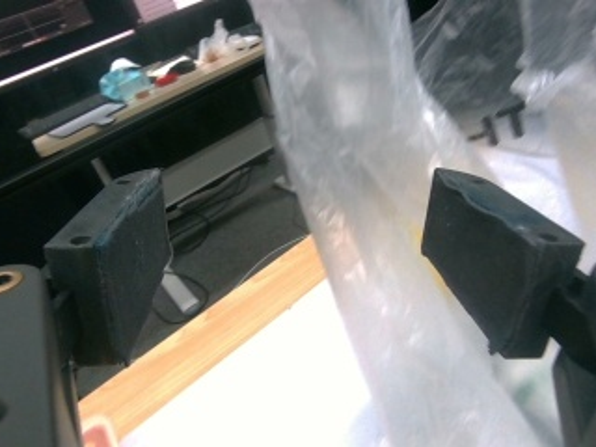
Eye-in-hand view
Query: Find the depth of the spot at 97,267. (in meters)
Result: 0.072 meters
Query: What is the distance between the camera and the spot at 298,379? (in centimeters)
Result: 35.0 centimeters
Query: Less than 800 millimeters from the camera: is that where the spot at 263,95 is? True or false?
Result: false
